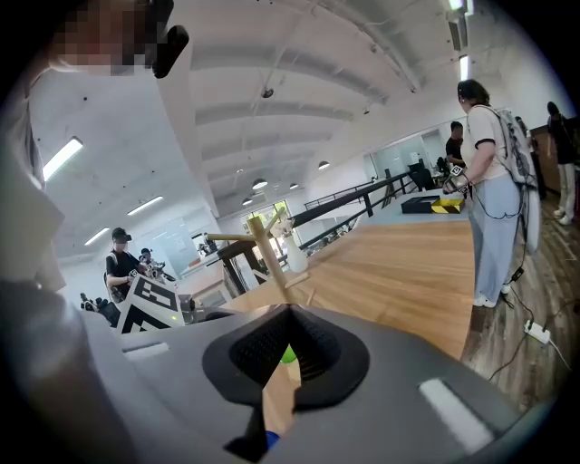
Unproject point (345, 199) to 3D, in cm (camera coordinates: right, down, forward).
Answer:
(54.0, -34.9, 126.8)

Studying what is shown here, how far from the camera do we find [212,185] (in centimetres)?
501.7

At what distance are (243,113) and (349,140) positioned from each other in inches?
185.35

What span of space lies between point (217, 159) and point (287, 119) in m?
2.642

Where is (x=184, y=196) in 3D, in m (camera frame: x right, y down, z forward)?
(-3.794, -1.407, 4.101)

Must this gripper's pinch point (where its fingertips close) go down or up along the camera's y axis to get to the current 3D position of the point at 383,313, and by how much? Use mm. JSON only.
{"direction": "down", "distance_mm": 156}

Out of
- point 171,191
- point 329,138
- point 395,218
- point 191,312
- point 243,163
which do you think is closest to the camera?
point 191,312

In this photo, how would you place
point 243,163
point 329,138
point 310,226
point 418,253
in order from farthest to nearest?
1. point 310,226
2. point 329,138
3. point 243,163
4. point 418,253

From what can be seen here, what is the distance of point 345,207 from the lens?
7003 millimetres

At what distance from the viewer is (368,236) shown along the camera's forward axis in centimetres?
81.5

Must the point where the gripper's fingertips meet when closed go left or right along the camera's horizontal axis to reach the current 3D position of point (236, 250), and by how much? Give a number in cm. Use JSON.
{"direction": "left", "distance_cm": 33.5}

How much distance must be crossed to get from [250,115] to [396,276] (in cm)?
406.2

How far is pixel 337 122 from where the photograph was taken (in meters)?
4.541

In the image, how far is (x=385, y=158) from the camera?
16.474ft

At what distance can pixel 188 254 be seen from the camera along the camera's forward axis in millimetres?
4217

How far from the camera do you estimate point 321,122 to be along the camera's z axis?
4.289 metres

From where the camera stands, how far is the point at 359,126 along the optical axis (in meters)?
4.416

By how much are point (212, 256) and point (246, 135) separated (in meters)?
3.663

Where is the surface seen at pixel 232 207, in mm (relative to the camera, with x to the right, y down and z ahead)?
(-2888, -1369, 6468)

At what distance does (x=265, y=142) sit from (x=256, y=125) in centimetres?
107.9

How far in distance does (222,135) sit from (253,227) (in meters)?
4.382

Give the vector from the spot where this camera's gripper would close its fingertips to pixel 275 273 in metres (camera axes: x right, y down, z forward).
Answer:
(-0.017, 0.009, 0.112)

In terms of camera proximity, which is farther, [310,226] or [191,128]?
[310,226]

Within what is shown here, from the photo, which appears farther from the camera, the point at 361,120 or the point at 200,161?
the point at 361,120

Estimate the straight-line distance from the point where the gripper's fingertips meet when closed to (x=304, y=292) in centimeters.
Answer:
48.0

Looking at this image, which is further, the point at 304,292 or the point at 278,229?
the point at 278,229

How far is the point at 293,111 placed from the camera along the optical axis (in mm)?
3179
